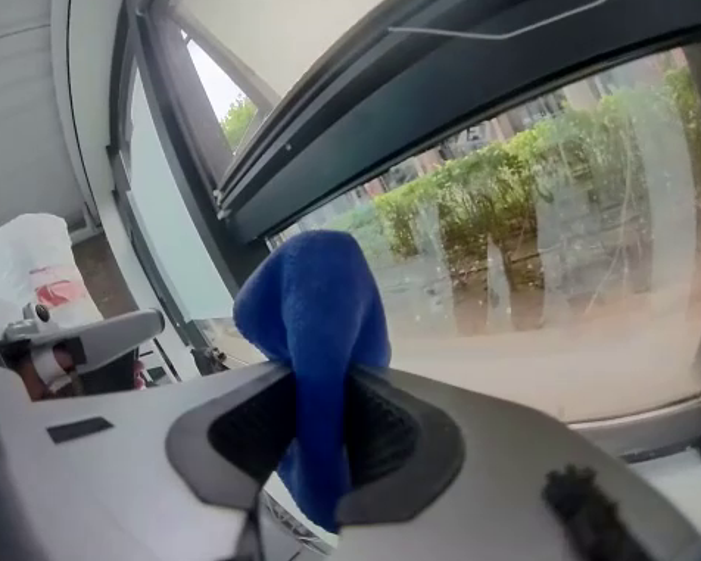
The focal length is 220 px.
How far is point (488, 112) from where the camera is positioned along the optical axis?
6.56 inches

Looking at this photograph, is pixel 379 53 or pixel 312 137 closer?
pixel 379 53

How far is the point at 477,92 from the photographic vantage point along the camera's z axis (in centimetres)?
13.9

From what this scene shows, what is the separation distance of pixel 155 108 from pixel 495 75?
2.189 ft

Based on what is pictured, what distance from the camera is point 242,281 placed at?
0.458 metres

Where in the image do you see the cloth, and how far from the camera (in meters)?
(317,301), 0.096 meters

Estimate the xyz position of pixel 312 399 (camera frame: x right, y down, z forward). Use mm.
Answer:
(-15, 52, 91)

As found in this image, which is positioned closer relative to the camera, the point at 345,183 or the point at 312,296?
the point at 312,296

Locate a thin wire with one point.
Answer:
(501, 37)

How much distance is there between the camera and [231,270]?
1.452 feet

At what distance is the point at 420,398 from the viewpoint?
0.074 metres

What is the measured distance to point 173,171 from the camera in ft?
1.263

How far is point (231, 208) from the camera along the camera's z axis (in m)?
0.385

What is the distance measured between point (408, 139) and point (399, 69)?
0.068 m

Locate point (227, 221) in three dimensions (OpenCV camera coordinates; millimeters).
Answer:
(-269, -126, 430)

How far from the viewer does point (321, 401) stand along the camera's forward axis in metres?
0.091

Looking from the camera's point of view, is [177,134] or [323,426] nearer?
[323,426]

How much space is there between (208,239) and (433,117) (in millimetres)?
477

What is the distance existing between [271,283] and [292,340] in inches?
1.16
